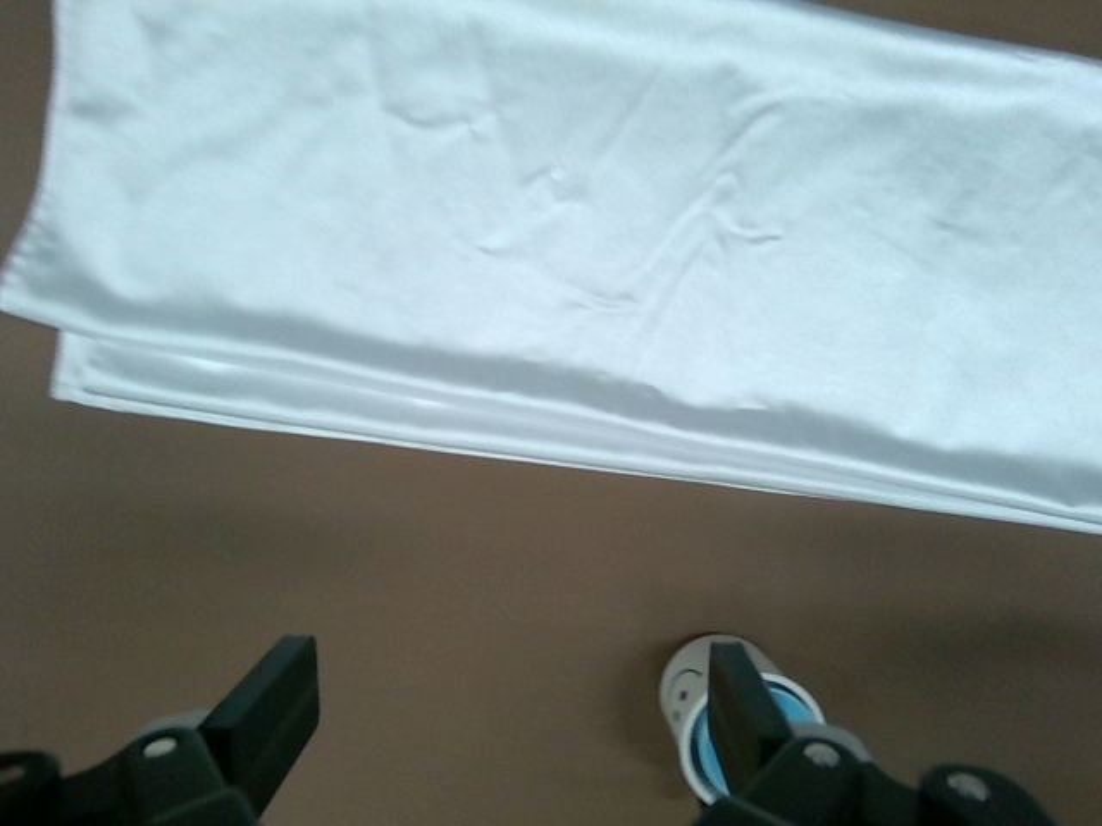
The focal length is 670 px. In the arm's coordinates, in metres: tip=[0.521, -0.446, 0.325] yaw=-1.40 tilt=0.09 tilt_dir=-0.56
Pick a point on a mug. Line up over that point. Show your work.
Mug: at (677, 690)
Spot straight below the gripper: (515, 497)
Offset right in the image ~ 0.110 m
Offset up in the image ~ -0.133 m
Image right, in the arm's axes = (cos(yaw), sin(yaw)) = (cos(-1.40), sin(-1.40)) = (0.170, -0.985)
Image up, in the arm's axes = (-sin(yaw), cos(yaw)) = (0.985, 0.170)
Move = offset right * image right + offset up * image up = 0.110 * (0.170, -0.985) + (-0.133) * (0.985, 0.170) = (-0.112, -0.131) m
Goal = tip + move = (0.521, -0.446) + (-0.112, -0.131) = (0.409, -0.577) m
Length of the move = sqrt((-0.112)**2 + (-0.131)**2) = 0.172 m
Already lined up (within 0.02 m)? 0.172 >= 0.02, so no
